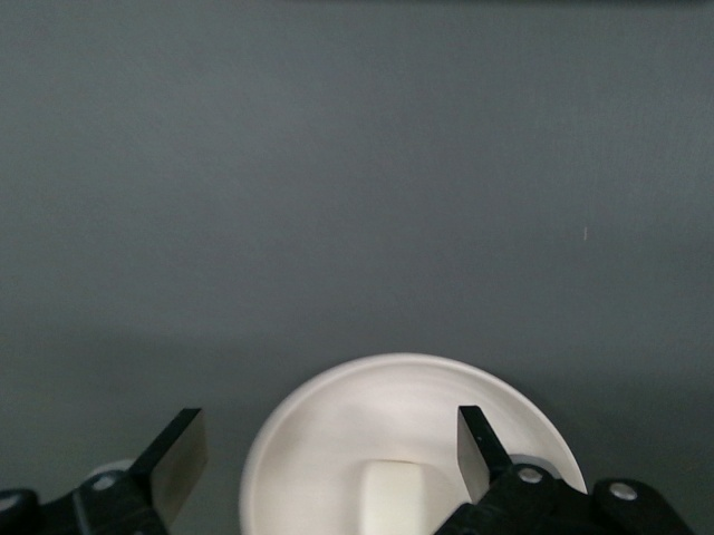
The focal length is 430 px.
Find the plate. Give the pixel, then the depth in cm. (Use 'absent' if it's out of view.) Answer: (x=325, y=428), 26.0 centimetres
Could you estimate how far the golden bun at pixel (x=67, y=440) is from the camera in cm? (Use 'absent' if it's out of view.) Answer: absent
